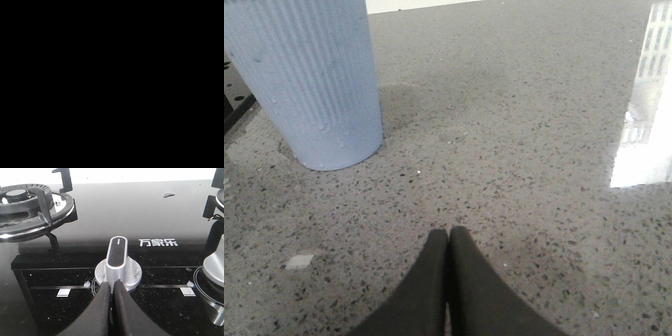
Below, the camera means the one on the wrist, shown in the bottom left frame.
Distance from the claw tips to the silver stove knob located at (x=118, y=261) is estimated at 0.026 metres.
